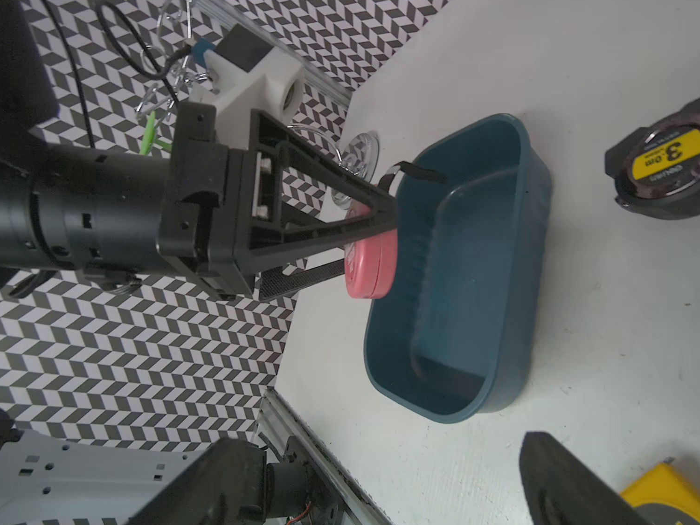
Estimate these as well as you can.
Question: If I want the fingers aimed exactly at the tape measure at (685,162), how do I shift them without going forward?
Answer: 18.1 centimetres right, then 5.8 centimetres up

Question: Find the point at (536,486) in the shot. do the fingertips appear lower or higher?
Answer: higher

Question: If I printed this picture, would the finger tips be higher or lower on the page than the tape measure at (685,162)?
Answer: lower

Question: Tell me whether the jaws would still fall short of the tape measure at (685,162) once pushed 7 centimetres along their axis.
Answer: yes

